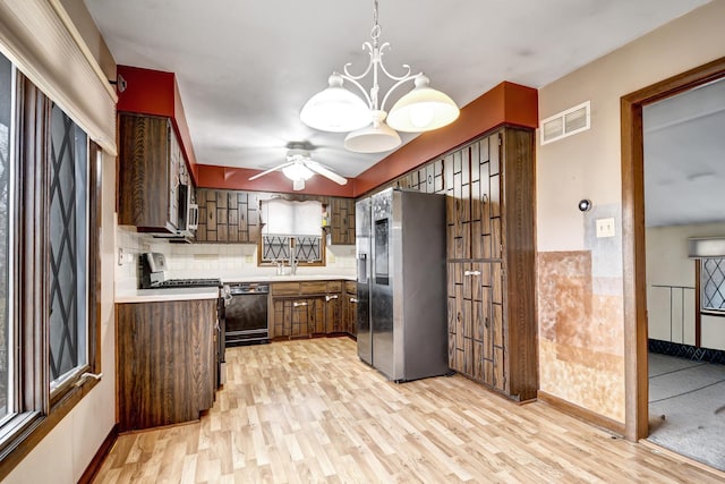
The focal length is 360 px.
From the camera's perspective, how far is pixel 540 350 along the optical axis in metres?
2.88

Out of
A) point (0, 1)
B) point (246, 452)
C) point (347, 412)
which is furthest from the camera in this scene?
point (347, 412)

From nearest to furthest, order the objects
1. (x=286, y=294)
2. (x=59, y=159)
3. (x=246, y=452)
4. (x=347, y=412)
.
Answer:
(x=59, y=159) < (x=246, y=452) < (x=347, y=412) < (x=286, y=294)

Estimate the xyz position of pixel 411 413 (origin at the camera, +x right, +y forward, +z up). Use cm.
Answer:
(37, 266, -127)

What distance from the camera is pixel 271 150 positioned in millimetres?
4492

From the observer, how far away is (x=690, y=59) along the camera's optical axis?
199 cm

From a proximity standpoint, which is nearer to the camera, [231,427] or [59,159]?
[59,159]

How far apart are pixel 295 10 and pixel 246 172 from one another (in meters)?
3.66

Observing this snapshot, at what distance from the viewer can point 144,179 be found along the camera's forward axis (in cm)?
254

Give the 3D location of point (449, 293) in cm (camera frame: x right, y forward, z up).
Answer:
(86, 355, -51)

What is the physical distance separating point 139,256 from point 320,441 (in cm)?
224

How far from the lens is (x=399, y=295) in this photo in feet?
11.1

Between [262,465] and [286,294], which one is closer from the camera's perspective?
[262,465]

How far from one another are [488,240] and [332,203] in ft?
10.9

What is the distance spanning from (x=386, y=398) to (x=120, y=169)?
264 cm

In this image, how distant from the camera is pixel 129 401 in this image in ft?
7.81

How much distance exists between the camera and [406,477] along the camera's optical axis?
1.86 meters

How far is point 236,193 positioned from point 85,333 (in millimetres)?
3582

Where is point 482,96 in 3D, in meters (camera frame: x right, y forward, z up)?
(1.02, 3.04, 1.23)

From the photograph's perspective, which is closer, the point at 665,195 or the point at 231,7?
the point at 231,7

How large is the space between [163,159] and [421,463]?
104 inches

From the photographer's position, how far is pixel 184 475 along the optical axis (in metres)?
1.90

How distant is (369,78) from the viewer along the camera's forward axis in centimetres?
280
